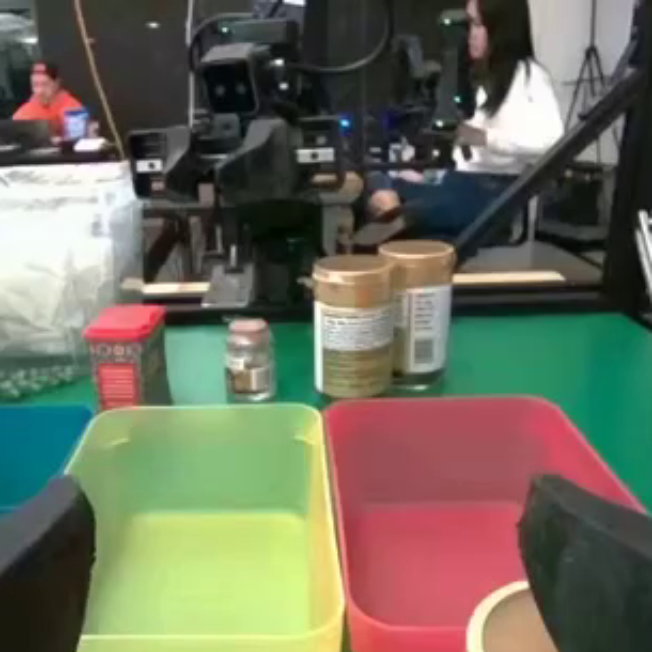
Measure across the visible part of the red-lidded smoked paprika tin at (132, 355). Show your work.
True size ≈ 5.5 cm
Edge pixels: (92, 359), (162, 353)
Size in the image = √((162 − 92)² + (359 − 353)²) = 70 px
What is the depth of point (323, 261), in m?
0.524
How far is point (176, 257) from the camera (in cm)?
77.1
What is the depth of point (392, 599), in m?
0.363
